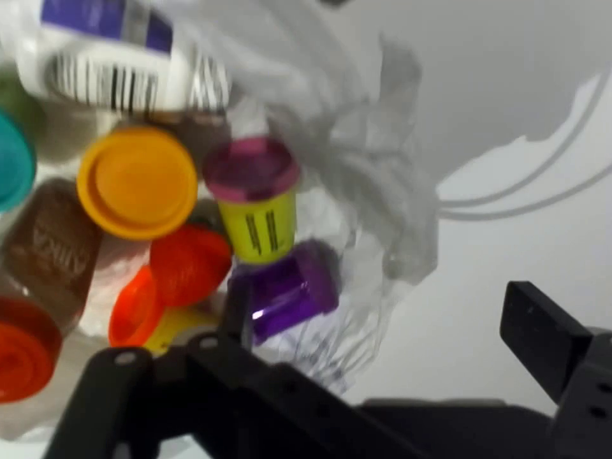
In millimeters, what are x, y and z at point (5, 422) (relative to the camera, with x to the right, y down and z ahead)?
(-150, 96, 228)

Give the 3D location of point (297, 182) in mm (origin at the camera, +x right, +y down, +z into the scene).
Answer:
(-5, -25, 245)

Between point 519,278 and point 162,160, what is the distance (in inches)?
11.87

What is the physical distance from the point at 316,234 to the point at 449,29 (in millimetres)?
134

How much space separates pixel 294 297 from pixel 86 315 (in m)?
0.136

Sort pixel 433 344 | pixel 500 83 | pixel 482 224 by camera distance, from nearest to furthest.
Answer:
1. pixel 500 83
2. pixel 482 224
3. pixel 433 344

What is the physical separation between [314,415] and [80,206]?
0.193m

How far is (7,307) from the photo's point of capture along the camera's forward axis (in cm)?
16.6

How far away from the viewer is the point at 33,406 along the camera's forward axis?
0.242m

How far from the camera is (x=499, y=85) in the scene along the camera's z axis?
282 millimetres

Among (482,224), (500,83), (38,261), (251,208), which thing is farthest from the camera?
(482,224)

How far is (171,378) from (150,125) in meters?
0.135

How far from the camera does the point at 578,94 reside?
0.299 m

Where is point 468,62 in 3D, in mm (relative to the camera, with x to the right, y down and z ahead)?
(92, -95, 269)

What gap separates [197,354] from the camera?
109 millimetres

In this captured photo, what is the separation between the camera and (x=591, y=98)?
0.996 ft

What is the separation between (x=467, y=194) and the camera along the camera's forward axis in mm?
320

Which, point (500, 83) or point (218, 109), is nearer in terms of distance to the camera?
point (218, 109)

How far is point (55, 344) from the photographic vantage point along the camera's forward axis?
176 mm

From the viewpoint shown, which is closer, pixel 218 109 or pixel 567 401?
pixel 567 401

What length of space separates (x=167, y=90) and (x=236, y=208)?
0.219 feet

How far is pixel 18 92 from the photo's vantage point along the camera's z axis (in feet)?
0.631
